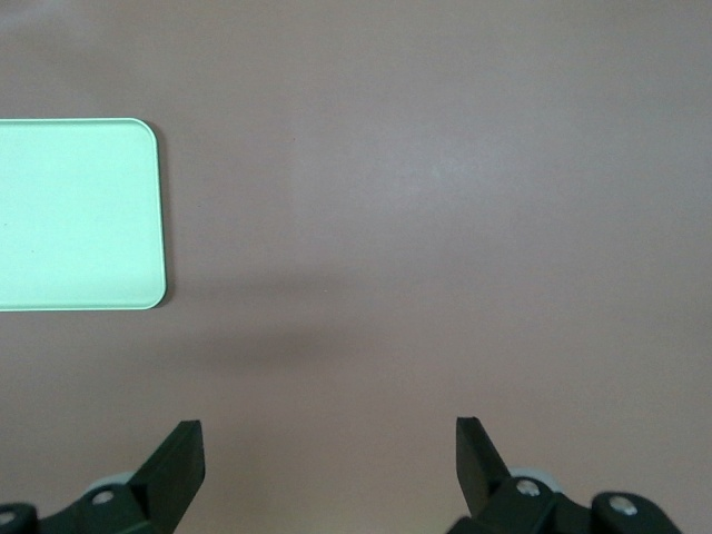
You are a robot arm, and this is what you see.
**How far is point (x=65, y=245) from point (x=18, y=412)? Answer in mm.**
267 millimeters.

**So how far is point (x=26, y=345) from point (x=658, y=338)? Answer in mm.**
926 millimeters.

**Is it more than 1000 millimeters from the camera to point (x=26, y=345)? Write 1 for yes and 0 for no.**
0

